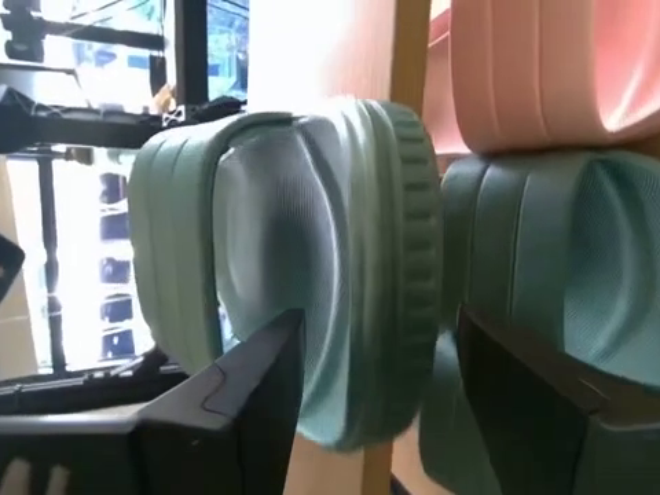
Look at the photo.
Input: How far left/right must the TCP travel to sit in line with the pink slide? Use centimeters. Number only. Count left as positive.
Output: -8.5
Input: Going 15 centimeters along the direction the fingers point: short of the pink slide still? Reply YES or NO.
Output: NO.
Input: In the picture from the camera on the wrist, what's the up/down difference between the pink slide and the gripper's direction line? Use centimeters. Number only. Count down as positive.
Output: -5.9
